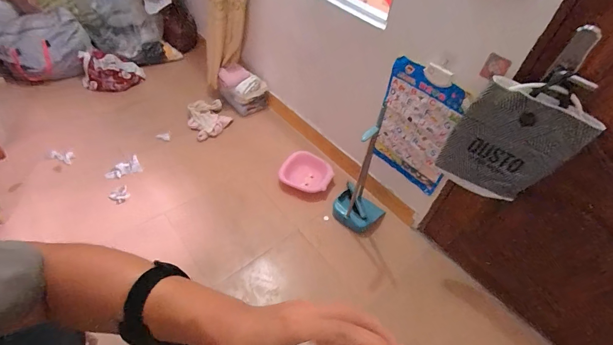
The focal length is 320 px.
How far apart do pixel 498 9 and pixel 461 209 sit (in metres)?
0.873

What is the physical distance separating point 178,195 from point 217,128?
517 millimetres

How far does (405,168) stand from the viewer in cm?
153.9

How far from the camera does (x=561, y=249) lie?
1.258 meters

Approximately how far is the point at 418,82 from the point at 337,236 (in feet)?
2.739

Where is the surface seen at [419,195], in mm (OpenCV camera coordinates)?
(578, 116, 1646)

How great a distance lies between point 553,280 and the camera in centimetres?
129.5

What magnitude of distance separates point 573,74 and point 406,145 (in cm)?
69.9

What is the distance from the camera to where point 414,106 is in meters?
1.394

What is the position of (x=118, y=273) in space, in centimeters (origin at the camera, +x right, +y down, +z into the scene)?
(-18.4, 9.8, 31.3)

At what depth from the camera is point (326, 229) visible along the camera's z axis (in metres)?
1.688

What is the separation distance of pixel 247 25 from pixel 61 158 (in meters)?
1.406

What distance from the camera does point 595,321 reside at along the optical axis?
1.193m

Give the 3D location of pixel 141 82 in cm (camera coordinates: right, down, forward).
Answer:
(-131.2, -71.5, 255.3)

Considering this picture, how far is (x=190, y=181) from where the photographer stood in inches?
79.10

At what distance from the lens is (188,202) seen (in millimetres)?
1904

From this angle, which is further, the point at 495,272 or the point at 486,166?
the point at 495,272

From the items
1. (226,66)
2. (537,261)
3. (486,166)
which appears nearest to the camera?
(486,166)

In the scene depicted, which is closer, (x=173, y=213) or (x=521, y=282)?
(x=521, y=282)

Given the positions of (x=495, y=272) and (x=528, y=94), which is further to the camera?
(x=495, y=272)

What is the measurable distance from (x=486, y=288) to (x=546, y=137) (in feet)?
2.685

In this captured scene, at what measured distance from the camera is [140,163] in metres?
2.045

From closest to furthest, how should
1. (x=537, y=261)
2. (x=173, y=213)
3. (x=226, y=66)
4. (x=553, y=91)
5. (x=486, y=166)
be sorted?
(x=553, y=91) → (x=486, y=166) → (x=537, y=261) → (x=173, y=213) → (x=226, y=66)
